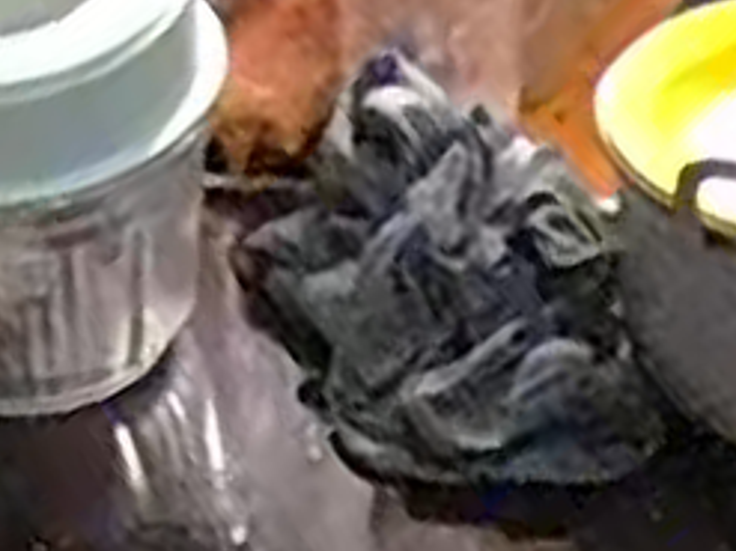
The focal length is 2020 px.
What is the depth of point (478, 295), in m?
0.82
